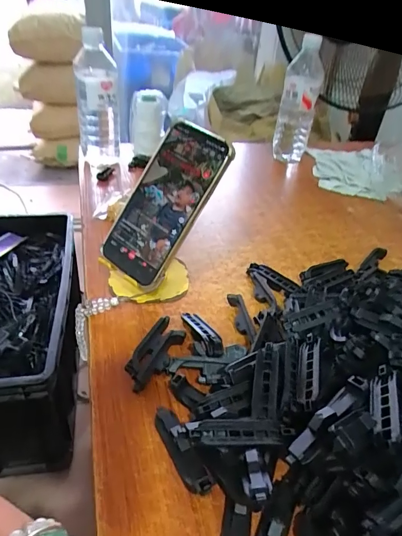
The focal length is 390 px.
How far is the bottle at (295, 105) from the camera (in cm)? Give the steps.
Edges: (313, 33), (287, 163)
True size ≈ 26.2 cm
Apparent size = √((313 - 287)² + (163 - 33)²) = 133 px
Distance from the camera = focal length · true size / apparent size = 390 · 26.2 / 133 = 76.8 cm
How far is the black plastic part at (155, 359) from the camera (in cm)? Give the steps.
Edges: (183, 330), (135, 392)
True size ≈ 7.2 cm
Apparent size = √((183 - 135)² + (392 - 330)²) = 78 px
Distance from the camera = focal length · true size / apparent size = 390 · 7.2 / 78 = 36.0 cm
